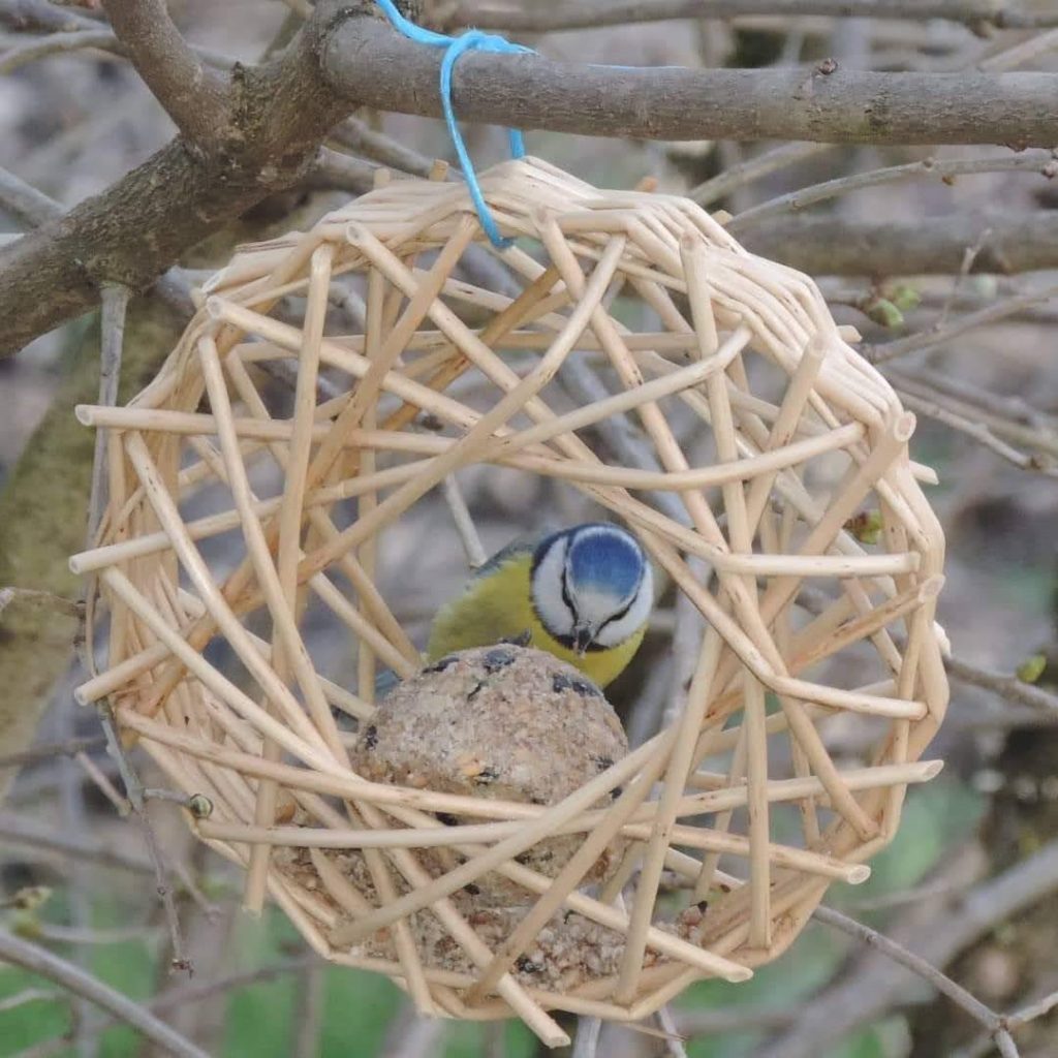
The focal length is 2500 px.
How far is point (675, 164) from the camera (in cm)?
97.6
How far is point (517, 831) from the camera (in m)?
0.507
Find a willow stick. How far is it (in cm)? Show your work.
Pixel: (293, 535)
Opposite edges: (256, 911), (324, 245)
Span in pixels = √((324 − 256)² + (911 − 245)²) = 669 px
True span ≈ 14.1 cm
Depth = focal length × true span ÷ span in pixels = 2500 × 14.1 ÷ 669 = 52.7 cm
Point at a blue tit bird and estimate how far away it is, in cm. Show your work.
Pixel: (558, 601)
Opposite edges: (435, 618), (653, 586)
Span in pixels = √((653 − 435)² + (618 − 586)²) = 220 px
True span ≈ 6.5 cm
Depth = focal length × true span ÷ span in pixels = 2500 × 6.5 ÷ 220 = 73.9 cm
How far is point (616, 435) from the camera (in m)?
0.666
